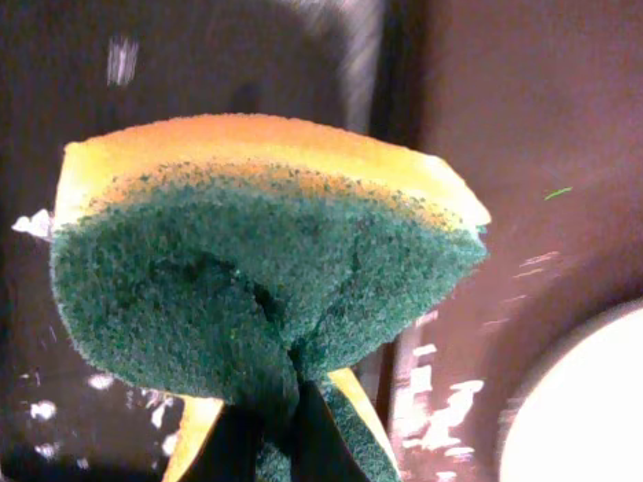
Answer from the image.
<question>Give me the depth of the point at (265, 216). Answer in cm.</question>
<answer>approx. 7.2 cm</answer>
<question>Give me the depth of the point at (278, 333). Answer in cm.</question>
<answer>approx. 8.3 cm</answer>
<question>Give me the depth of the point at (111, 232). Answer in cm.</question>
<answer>approx. 6.6 cm</answer>
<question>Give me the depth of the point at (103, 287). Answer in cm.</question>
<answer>approx. 7.1 cm</answer>
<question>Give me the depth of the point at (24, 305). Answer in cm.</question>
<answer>approx. 18.9 cm</answer>
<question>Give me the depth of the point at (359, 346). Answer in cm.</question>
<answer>approx. 9.2 cm</answer>
